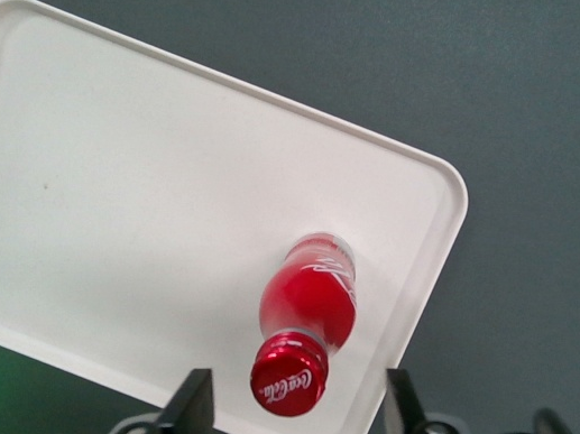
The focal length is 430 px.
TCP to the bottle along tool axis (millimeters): 45
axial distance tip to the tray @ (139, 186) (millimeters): 180
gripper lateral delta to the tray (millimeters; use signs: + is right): -128
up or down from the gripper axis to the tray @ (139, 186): up
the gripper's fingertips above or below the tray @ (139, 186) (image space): below
